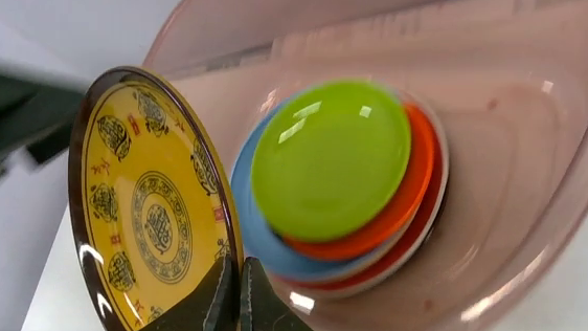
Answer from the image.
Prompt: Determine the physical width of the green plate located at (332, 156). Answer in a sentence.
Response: The span of the green plate located at (332, 156) from edge to edge is 15 centimeters.

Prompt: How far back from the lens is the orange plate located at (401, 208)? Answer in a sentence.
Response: The camera sees the orange plate located at (401, 208) at a depth of 31 centimeters.

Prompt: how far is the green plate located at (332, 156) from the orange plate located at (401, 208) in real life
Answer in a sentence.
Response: The orange plate located at (401, 208) and the green plate located at (332, 156) sit about 8 centimeters from each other.

